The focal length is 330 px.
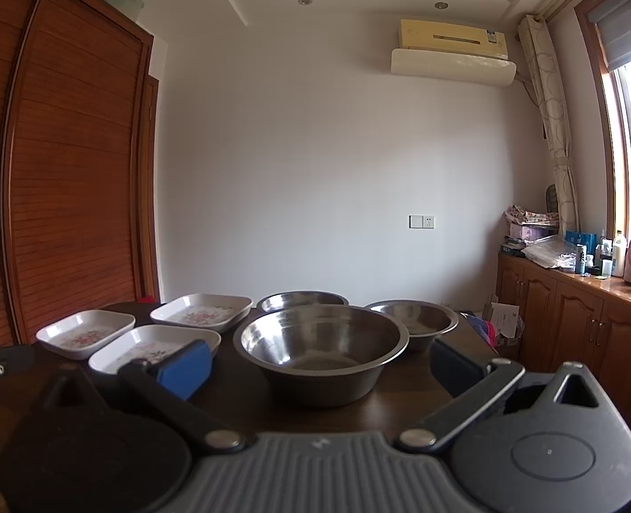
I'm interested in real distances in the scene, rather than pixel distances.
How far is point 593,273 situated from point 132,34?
2368mm

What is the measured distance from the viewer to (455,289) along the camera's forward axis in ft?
6.821

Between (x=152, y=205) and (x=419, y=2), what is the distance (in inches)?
95.00

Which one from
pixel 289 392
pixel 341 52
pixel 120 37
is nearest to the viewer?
pixel 289 392

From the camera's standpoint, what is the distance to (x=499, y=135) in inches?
74.39

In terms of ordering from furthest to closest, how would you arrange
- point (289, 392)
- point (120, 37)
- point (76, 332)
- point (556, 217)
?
point (556, 217)
point (120, 37)
point (76, 332)
point (289, 392)

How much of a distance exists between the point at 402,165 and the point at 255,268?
120.9 centimetres

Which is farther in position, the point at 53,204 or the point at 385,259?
the point at 385,259

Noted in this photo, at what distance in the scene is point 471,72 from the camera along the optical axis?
1772 mm

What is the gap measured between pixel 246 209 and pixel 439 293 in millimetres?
1414

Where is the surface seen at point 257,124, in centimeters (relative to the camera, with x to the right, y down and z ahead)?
(-40.6, -91.6, 217.8)

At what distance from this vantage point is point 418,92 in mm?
1955

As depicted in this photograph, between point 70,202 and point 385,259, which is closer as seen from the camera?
point 70,202

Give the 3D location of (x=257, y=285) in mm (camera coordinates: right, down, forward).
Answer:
(-408, 199, 2328)

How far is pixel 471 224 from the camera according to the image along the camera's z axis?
200.8 cm

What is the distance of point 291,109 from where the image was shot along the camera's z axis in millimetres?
2123

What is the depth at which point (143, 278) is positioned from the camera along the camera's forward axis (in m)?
1.311

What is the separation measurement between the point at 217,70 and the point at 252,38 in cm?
35.9

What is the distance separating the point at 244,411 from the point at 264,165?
2.082 m

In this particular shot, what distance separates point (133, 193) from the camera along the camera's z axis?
1.258 m

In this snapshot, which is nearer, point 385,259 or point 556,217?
point 556,217

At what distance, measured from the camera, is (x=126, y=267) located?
47.98 inches

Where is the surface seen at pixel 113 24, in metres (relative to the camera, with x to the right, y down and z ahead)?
(-0.837, -0.962, 0.937)
